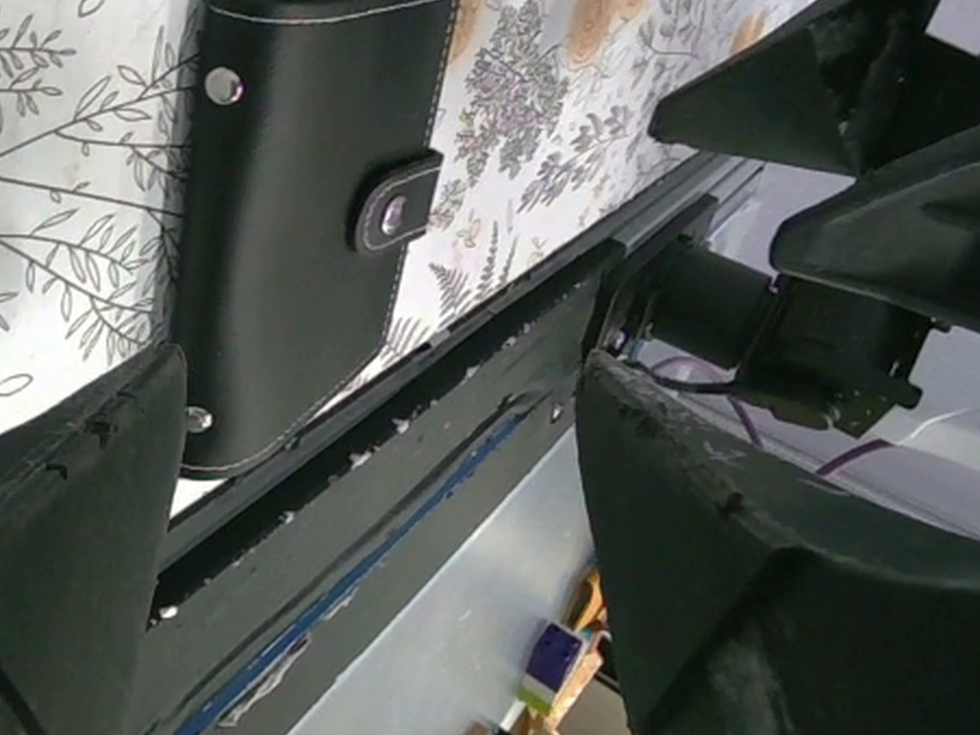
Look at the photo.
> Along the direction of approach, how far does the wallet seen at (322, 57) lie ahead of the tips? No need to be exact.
0.06m
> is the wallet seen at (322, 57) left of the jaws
Yes
